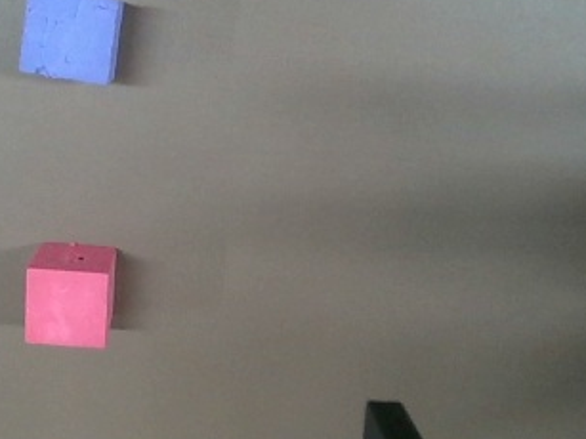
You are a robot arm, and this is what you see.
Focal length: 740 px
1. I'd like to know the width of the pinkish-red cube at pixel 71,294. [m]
0.065 m
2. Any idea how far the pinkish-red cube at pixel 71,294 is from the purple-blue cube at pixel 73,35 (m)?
0.187 m
